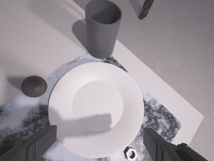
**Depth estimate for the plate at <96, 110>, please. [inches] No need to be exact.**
approximately 9 inches

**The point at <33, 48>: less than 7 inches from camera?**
nope

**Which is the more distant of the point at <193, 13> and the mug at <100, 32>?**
the point at <193, 13>

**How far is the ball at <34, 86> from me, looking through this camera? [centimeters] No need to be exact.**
approximately 21 centimeters

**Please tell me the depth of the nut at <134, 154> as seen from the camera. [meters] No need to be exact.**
approximately 0.21 meters

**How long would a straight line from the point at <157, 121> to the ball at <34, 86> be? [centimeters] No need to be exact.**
approximately 26 centimeters

